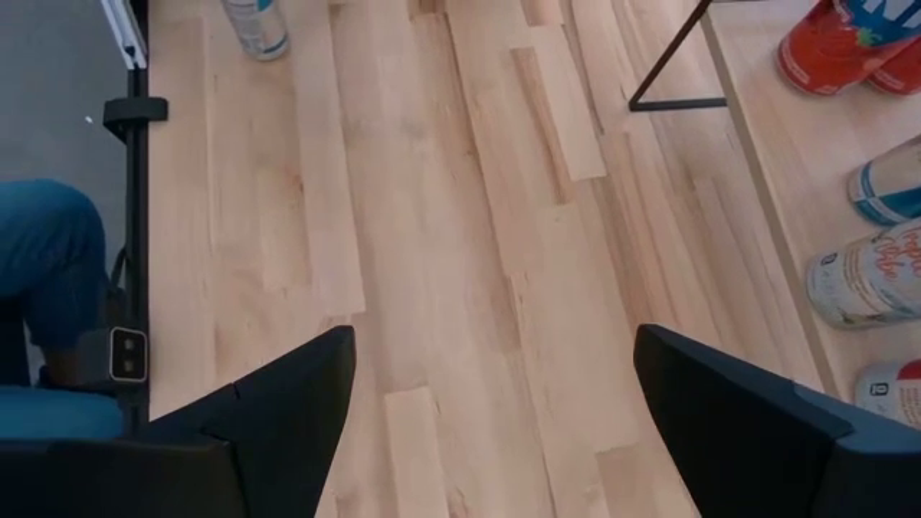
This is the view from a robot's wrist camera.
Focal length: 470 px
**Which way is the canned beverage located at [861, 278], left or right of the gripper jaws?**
right

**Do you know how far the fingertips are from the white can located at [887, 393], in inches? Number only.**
12.1

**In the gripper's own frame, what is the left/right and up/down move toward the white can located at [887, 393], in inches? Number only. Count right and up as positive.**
(9.8, -4.6)

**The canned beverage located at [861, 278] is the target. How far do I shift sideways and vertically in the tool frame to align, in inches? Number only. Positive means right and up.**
(9.3, -2.1)

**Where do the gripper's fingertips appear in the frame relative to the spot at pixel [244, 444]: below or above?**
above

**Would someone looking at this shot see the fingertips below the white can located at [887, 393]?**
no

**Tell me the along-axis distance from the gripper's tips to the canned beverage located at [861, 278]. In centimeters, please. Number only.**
16.4

